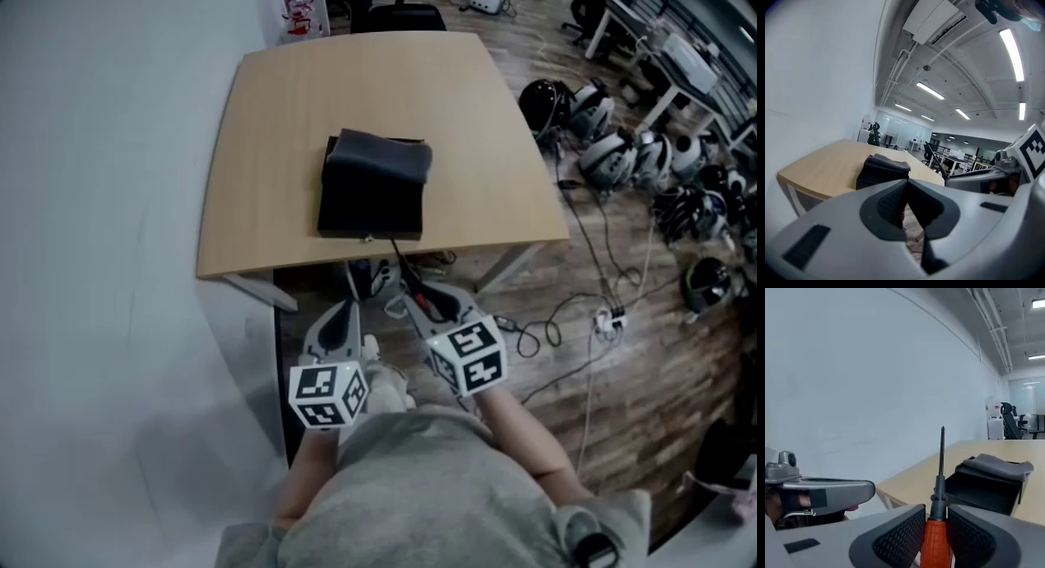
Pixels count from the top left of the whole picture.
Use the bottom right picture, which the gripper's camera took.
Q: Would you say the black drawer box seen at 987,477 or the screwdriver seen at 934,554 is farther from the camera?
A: The more distant is the black drawer box.
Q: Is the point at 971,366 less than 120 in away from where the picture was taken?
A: yes
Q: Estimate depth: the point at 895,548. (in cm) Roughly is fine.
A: 6 cm from the camera.
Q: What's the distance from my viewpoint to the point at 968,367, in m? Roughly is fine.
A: Somewhere near 1.62 m.
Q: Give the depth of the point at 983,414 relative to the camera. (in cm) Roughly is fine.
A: It's about 190 cm away.
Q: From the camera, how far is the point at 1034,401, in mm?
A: It's 2829 mm away.
